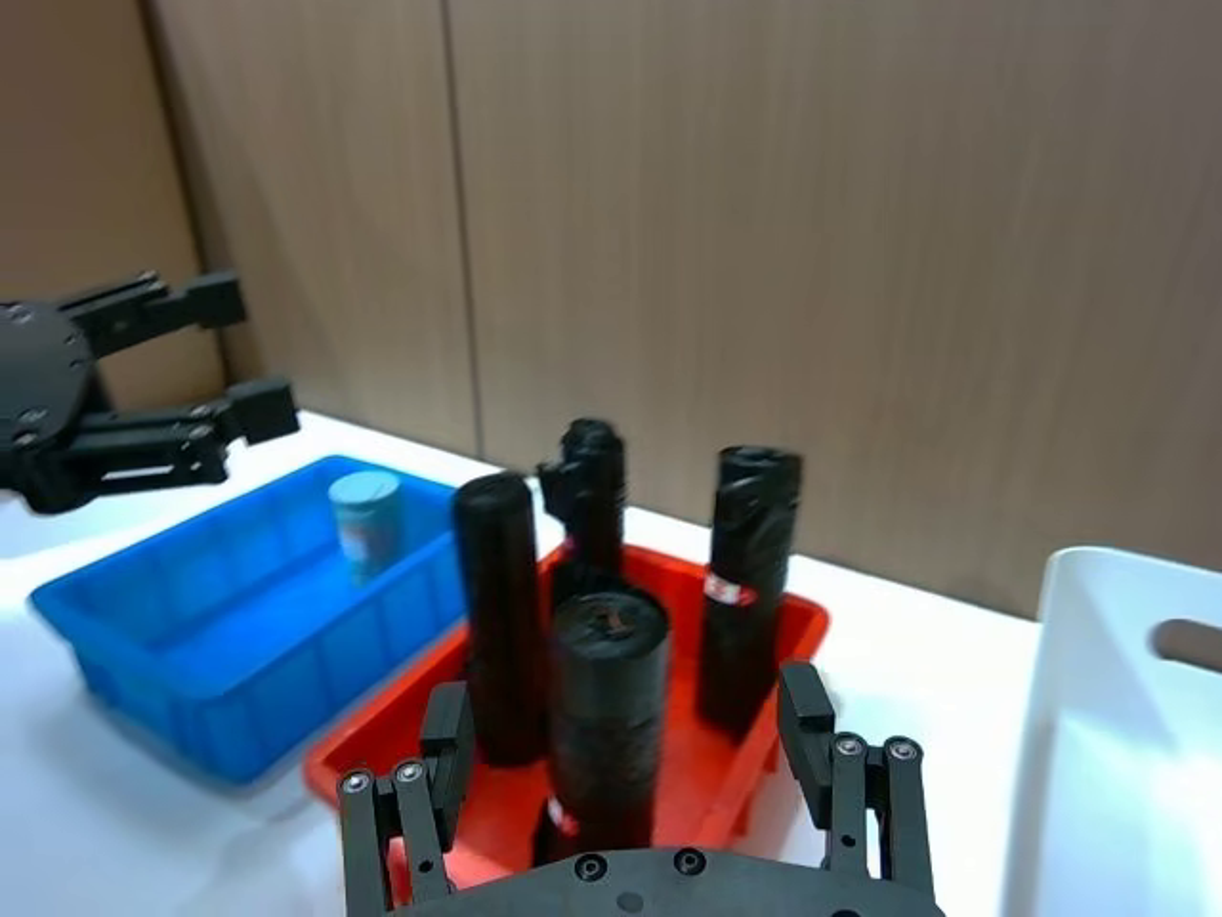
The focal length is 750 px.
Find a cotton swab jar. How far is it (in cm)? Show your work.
Position in the image: (361, 520)
Edges: (338, 531), (402, 517)
Span in pixels = sqrt((402 - 338)^2 + (531 - 517)^2) = 66 px
Actual span ≈ 4.4 cm
Depth = focal length * actual span / span in pixels = 750 * 4.4 / 66 = 50.0 cm
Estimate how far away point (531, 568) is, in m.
0.372
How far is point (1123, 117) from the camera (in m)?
0.405
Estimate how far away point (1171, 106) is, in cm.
39.4
